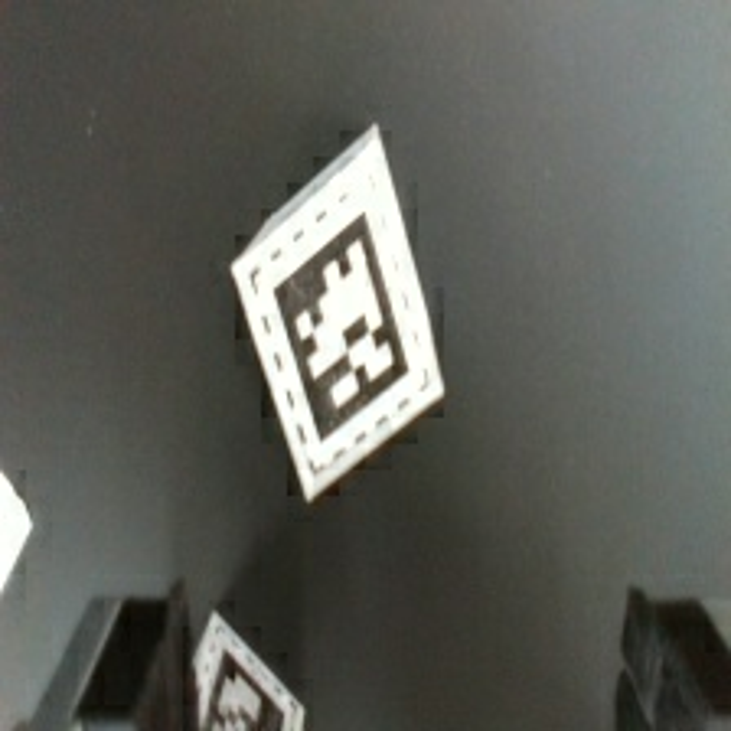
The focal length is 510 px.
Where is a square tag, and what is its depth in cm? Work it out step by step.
Position in the image: (331, 292)
Edge pixels: (255, 337), (418, 291)
Span in pixels = √((418 - 255)² + (337 - 291)²) = 169 px
Real span ≈ 3.2 cm
Distance = focal length · real span / span in pixels = 510 · 3.2 / 169 = 9.7 cm
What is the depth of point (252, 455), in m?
0.14
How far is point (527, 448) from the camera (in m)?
0.14
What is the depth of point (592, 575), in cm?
14.2
